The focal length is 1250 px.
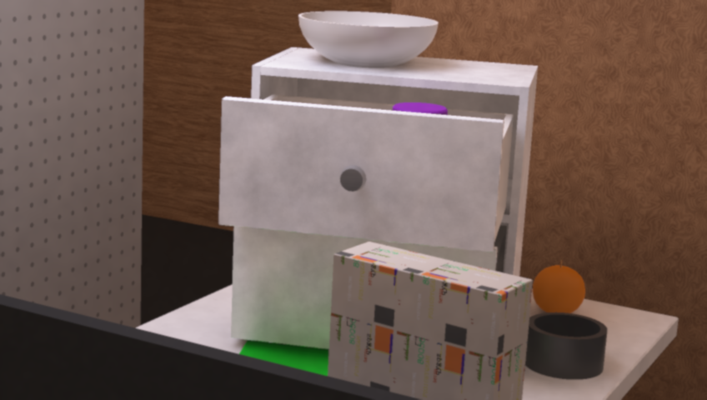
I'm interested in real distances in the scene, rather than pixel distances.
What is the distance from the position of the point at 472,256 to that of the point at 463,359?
300 mm

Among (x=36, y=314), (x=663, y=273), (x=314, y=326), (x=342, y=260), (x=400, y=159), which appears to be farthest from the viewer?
(x=663, y=273)

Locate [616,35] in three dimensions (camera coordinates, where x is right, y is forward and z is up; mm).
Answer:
(386, 1836, 241)

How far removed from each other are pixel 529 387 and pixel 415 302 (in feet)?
1.091

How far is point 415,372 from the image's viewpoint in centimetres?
111.1

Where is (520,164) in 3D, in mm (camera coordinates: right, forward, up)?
(193, 1447, 41)

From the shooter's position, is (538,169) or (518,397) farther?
(538,169)

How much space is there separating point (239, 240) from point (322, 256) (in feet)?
0.316

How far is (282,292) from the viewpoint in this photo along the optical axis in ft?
4.660

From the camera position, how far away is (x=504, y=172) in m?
1.409

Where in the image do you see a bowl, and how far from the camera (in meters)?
(367,39), 1.465 meters

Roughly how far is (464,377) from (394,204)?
0.276 meters

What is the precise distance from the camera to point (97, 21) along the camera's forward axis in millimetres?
1864

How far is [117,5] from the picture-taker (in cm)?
189.8

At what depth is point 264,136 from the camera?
1319mm

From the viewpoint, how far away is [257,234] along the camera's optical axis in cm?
141.0

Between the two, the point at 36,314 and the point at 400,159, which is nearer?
the point at 36,314

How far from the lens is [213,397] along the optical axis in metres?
0.987
